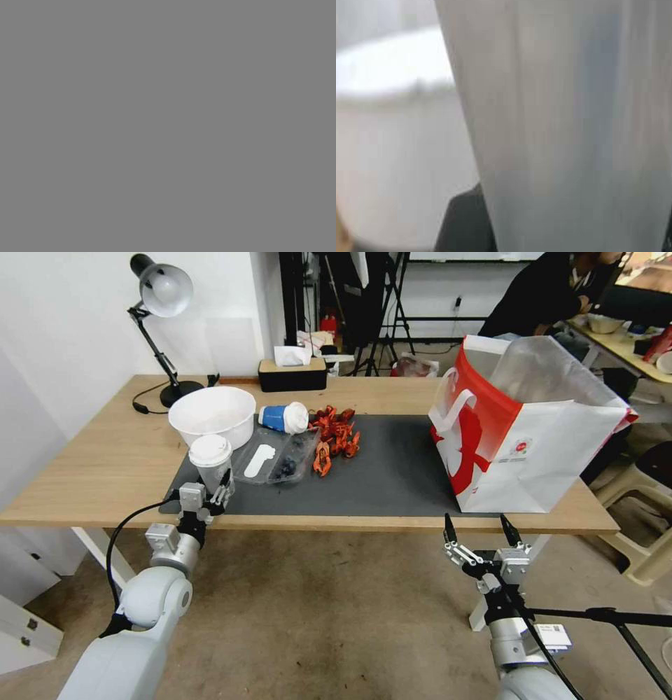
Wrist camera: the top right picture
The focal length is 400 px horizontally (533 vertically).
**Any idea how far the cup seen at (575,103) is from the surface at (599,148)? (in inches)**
0.3 in.

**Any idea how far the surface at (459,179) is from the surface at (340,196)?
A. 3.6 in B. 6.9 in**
A

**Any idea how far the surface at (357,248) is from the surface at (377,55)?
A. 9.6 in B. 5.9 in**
B

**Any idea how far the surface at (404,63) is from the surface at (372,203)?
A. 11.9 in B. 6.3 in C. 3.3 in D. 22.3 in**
B

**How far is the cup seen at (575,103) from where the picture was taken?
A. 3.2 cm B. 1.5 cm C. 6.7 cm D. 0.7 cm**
C

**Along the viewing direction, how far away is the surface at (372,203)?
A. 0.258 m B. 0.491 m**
A

